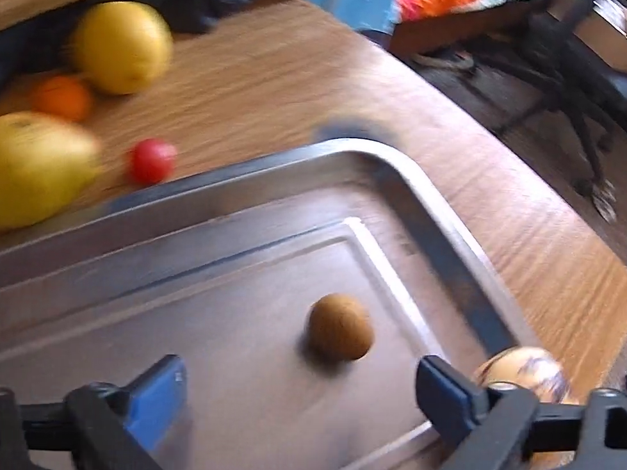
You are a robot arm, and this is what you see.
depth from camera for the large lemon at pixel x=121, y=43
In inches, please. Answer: 9.4 inches
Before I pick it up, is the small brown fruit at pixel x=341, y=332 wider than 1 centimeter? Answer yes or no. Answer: yes
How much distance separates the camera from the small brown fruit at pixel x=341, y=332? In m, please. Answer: 0.195 meters
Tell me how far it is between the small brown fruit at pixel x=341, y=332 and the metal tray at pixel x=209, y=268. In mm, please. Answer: 68 millimeters
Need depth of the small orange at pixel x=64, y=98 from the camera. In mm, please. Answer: 235 millimeters
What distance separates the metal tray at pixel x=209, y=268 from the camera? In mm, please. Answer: 217 millimeters
